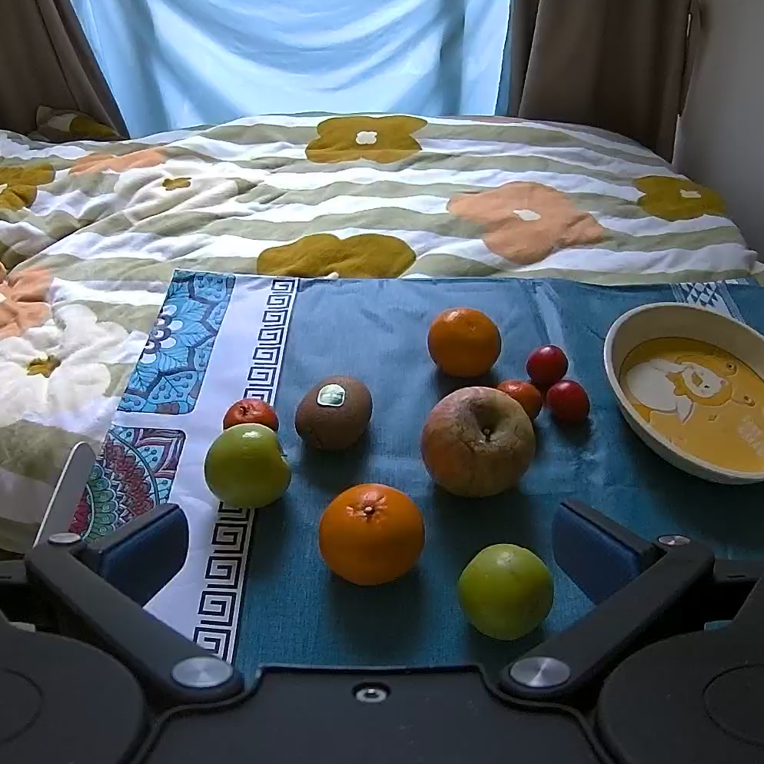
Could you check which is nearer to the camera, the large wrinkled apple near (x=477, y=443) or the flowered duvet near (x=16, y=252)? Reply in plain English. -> Going with the large wrinkled apple.
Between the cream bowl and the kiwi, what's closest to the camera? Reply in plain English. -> Going with the kiwi.
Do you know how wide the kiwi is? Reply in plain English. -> Probably around 0.047 m.
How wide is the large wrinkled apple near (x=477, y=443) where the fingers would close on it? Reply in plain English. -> 0.072 m, roughly.
